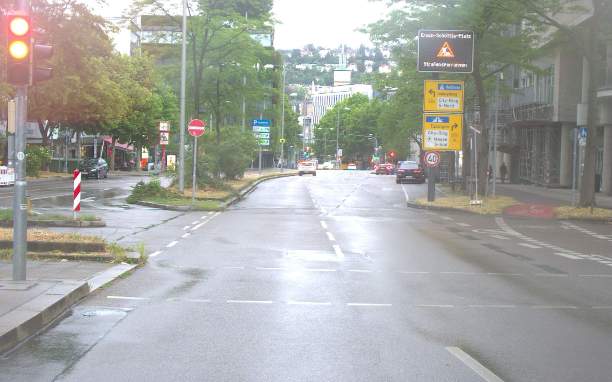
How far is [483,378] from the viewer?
27.0 ft

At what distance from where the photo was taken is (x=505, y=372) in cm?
854

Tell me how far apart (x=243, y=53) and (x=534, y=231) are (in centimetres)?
2511

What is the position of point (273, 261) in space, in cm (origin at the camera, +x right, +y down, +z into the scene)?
(-50, 122, 1804)

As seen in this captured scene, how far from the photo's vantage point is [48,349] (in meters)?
9.38

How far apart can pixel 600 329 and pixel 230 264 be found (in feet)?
25.2

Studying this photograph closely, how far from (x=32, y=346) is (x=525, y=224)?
929 inches

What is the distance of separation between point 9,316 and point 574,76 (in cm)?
5945

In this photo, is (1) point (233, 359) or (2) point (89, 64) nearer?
(1) point (233, 359)

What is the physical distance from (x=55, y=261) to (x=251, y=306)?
5131 millimetres

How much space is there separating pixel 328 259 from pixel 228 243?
3.87m

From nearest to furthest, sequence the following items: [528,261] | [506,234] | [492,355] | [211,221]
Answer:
[492,355] < [528,261] < [506,234] < [211,221]

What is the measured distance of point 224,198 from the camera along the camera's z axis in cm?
4219

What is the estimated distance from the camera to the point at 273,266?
671 inches

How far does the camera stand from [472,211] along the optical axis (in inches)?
1484

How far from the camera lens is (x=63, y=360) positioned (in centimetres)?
881

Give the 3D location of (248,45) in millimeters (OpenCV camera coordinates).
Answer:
(-2516, -6378, 49490)

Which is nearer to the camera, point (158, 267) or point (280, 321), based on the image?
point (280, 321)

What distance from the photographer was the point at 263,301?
501 inches

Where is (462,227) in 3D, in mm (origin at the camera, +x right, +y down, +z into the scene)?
(4335, 1096, 29845)

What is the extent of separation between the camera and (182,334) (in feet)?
33.6

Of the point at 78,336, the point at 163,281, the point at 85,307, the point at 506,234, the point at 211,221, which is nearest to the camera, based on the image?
the point at 78,336

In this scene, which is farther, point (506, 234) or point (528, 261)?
point (506, 234)
